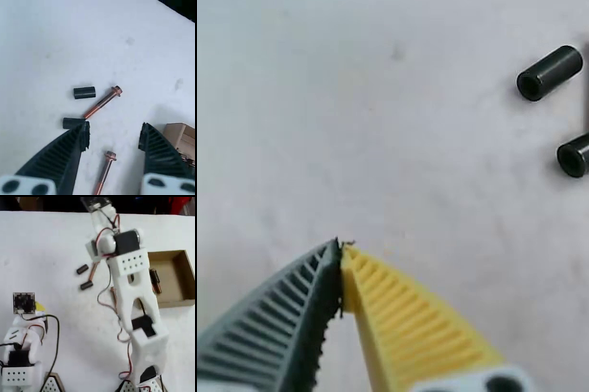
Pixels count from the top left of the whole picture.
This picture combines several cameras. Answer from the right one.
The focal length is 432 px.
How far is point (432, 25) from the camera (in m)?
0.271
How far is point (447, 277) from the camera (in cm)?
18.5
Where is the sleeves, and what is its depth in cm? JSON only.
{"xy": [550, 73], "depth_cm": 22.7}
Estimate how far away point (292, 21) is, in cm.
27.8
